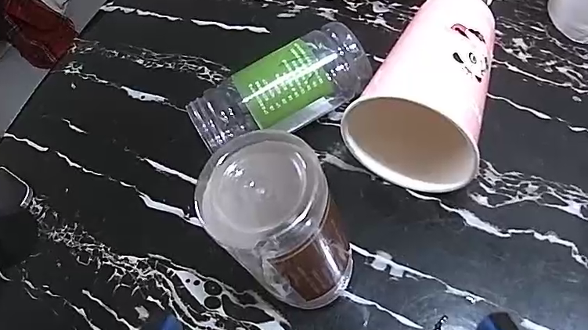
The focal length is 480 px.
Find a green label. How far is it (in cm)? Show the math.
Location: (276, 86)
Opposite edges: (246, 105), (320, 63)
Apparent size = sqrt((320 - 246)^2 + (105 - 63)^2) = 85 px
Actual size ≈ 5.9 cm
Distance = focal length * actual size / apparent size = 480 * 5.9 / 85 = 33.3 cm
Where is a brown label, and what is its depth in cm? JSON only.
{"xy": [315, 267], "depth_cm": 23.6}
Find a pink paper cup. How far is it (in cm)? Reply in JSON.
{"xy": [416, 122], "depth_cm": 31.5}
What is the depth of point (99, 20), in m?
0.50
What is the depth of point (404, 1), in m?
0.42
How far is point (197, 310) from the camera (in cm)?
31.5
